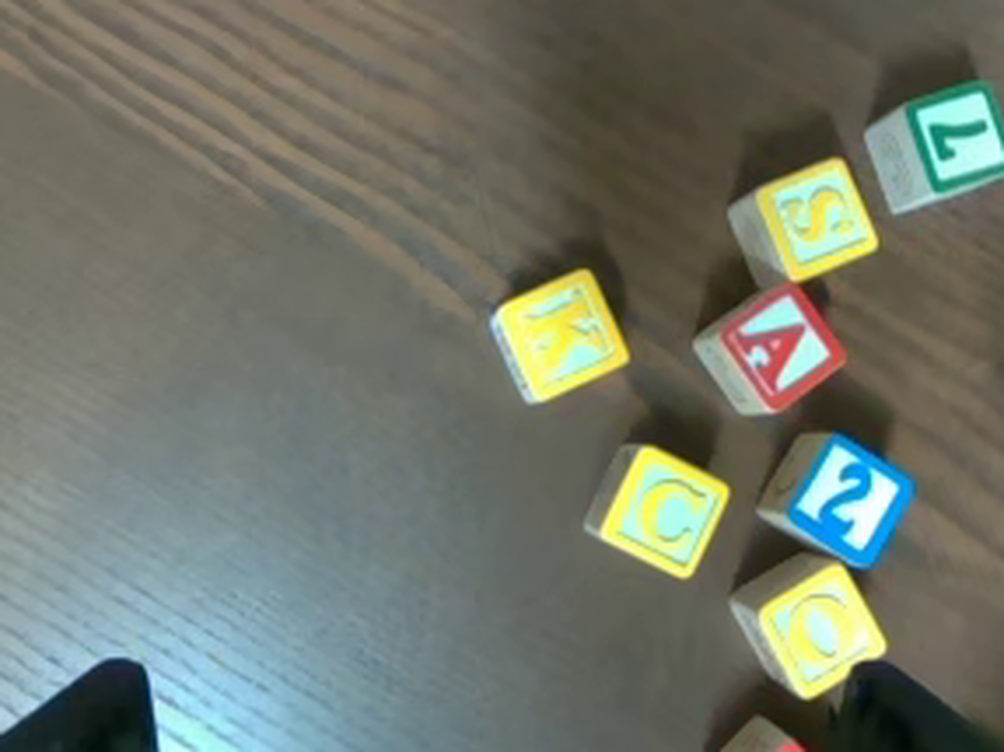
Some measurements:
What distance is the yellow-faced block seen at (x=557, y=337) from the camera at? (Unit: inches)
13
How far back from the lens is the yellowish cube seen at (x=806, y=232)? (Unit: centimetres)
34
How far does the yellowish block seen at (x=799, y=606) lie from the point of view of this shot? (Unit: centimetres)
33
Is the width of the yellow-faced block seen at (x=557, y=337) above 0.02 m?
yes
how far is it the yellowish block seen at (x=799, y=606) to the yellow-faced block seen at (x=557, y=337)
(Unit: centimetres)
10
